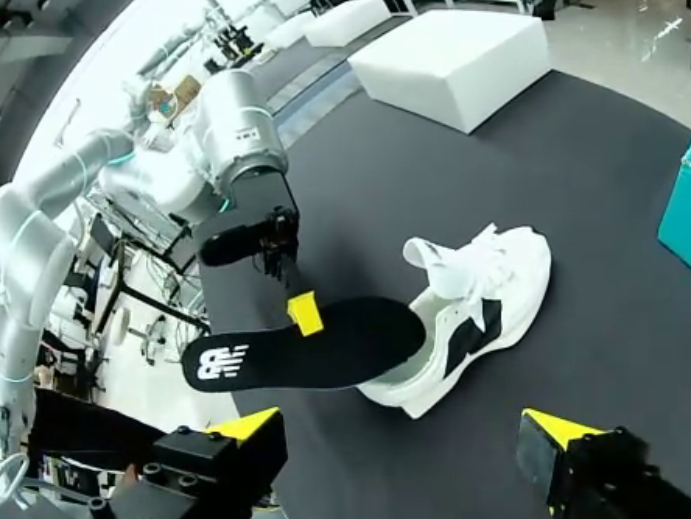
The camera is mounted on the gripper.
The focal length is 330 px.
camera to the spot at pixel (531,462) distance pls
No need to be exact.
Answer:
8 cm
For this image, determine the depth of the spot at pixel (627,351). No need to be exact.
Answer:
26 cm
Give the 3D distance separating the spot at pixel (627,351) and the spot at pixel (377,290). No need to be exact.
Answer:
37 cm
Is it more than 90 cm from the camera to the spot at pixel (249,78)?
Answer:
No
